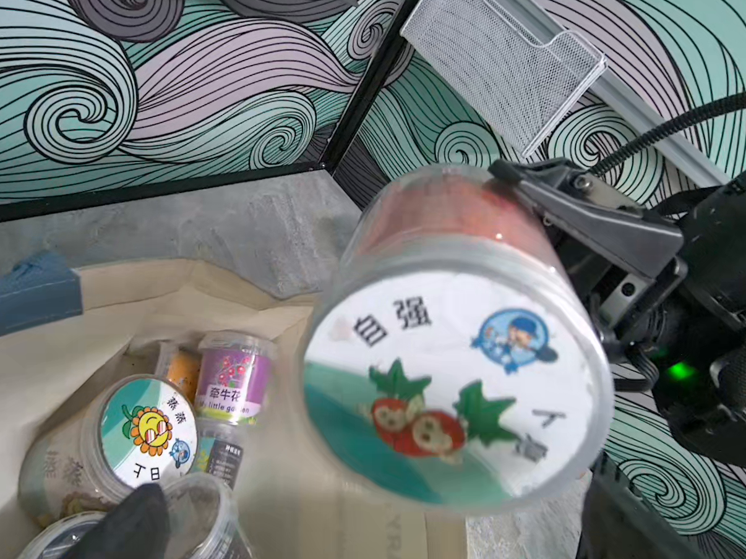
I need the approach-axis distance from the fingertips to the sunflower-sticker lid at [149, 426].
148 millimeters.

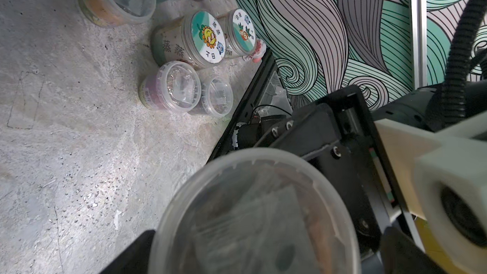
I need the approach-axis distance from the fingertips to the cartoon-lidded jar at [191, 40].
274 millimeters.

